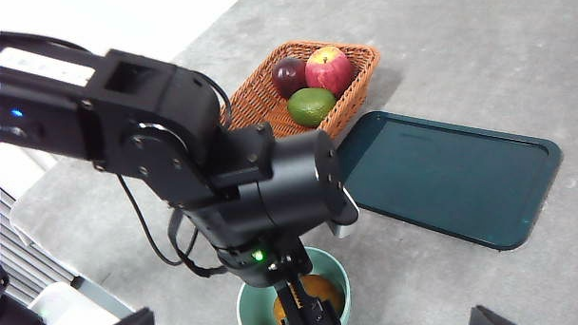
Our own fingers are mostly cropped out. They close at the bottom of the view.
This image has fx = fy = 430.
Query: you're the gripper. is the dark teal plate @ 446,176 less than 750 millimetres from your fingertips?
Result: Yep.
